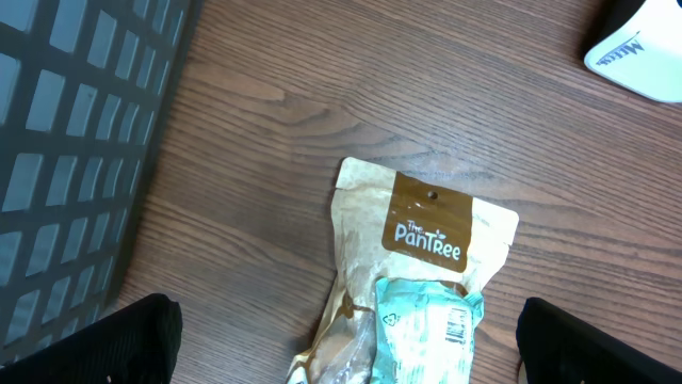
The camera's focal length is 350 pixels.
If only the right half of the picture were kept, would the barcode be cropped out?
no

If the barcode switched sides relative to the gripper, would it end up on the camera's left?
yes

